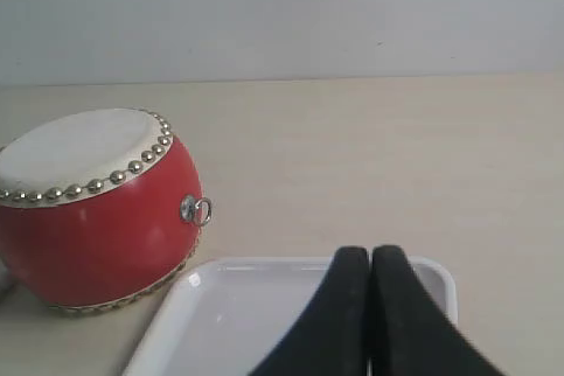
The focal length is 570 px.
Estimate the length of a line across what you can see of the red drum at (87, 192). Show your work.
Actual span ≈ 13.8 cm
Endpoints: (56, 119), (134, 298)
Apparent span = √((134 - 56)² + (298 - 119)²) = 195 px
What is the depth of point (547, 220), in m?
0.422
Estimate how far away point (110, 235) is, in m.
0.358
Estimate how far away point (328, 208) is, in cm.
46.5
